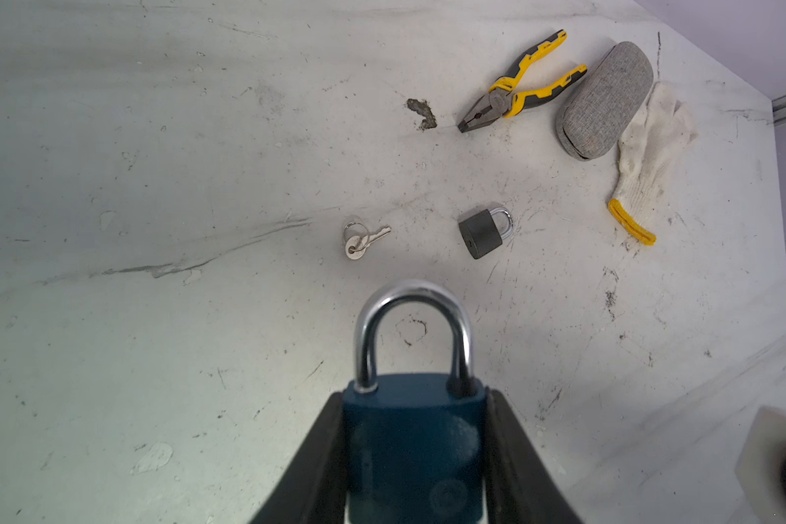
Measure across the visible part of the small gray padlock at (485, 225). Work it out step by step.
Physical size ≈ 3.1 cm
Endpoints: (478, 212), (497, 246)
Apparent size = √((497 - 478)² + (246 - 212)²) = 39 px
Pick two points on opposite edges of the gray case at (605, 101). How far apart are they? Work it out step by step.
Physical size ≈ 6.1 cm
Endpoints: (582, 84), (630, 120)
Apparent size = √((630 - 582)² + (120 - 84)²) = 60 px
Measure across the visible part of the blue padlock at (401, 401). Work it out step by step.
Physical size ≈ 3.5 cm
Endpoints: (343, 401), (485, 401)
Apparent size = 485 - 343 = 142 px
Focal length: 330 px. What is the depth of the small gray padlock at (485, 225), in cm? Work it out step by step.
Depth = focal length × physical size / apparent size = 330 × 3.1 / 39 = 26.2 cm
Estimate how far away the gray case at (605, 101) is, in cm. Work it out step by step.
Depth = focal length × physical size / apparent size = 330 × 6.1 / 60 = 33.5 cm
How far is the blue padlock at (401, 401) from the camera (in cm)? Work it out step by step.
Depth = focal length × physical size / apparent size = 330 × 3.5 / 142 = 8.1 cm
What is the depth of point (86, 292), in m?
0.186
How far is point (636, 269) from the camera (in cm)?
35.6
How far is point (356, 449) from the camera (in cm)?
8.0
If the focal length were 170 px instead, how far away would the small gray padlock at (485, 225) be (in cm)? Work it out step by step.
Depth = focal length × physical size / apparent size = 170 × 3.1 / 39 = 13.5 cm
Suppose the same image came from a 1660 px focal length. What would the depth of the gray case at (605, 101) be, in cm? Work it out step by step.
Depth = focal length × physical size / apparent size = 1660 × 6.1 / 60 = 168.8 cm
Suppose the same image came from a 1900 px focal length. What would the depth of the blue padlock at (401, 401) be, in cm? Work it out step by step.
Depth = focal length × physical size / apparent size = 1900 × 3.5 / 142 = 46.8 cm
